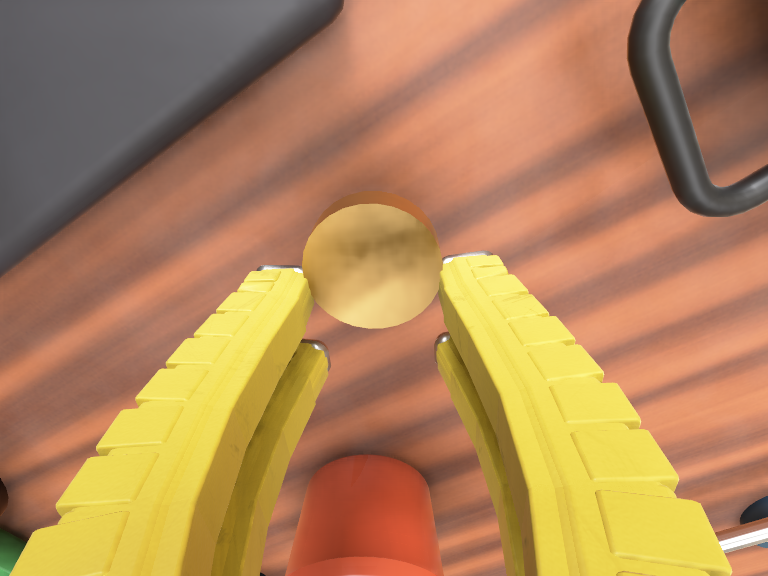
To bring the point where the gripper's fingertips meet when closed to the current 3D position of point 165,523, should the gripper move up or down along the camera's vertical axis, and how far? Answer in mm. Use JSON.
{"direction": "down", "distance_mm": 24}

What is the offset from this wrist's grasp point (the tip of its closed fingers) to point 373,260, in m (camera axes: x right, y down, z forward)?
(-0.001, -0.020, -0.016)

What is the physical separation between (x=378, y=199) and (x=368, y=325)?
4.3cm

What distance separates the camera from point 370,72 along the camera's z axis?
15.1 centimetres

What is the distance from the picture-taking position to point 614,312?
0.201 m

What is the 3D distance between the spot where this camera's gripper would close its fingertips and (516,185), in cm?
8.1

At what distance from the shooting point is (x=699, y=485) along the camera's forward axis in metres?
0.265

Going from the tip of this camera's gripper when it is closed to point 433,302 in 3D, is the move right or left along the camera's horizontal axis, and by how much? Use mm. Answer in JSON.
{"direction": "right", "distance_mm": 25}

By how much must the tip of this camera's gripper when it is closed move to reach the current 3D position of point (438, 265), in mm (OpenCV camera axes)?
(19, -19, -16)

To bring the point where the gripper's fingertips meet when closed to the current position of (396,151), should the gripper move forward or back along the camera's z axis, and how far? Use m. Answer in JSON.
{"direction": "forward", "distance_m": 0.018}

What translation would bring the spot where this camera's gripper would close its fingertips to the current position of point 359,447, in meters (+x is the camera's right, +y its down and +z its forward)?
(-0.012, 0.082, 0.103)

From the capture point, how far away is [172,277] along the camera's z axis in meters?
0.193

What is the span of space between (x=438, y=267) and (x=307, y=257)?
0.133ft

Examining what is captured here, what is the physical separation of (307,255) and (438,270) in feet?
0.134

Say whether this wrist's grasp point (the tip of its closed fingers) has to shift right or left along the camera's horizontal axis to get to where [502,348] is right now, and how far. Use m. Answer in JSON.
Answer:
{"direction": "right", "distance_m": 0.029}

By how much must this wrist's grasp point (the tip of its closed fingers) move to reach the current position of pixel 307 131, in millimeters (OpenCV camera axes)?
(-27, -72, 15)

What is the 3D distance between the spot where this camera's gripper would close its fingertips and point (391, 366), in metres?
0.078

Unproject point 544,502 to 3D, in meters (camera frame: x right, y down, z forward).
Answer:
(0.024, 0.032, 0.063)

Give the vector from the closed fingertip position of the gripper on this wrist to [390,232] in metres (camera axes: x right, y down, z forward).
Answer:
(0.004, -0.028, -0.021)

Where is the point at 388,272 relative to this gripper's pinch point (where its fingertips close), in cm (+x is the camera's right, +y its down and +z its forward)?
(0.3, -1.7, -1.4)
